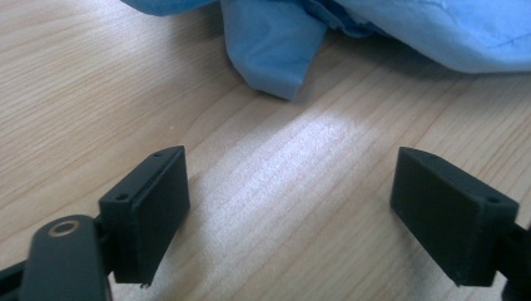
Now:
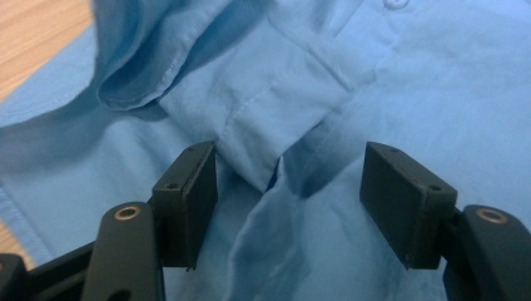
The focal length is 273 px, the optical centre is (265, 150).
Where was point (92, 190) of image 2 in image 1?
[37, 82]
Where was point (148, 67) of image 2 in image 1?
out of view
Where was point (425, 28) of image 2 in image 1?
out of view
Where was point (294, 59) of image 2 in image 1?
out of view
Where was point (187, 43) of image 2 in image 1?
out of view
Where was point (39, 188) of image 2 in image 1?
out of view
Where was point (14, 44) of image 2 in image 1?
out of view
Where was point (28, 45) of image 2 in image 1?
out of view
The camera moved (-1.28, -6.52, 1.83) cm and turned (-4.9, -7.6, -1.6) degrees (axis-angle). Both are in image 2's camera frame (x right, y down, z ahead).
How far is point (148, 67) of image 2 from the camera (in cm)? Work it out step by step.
In image 1: out of view, so can't triangulate
Estimated depth: about 12.5 cm
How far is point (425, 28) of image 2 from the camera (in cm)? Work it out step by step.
In image 1: out of view, so can't triangulate
Estimated depth: about 12.5 cm
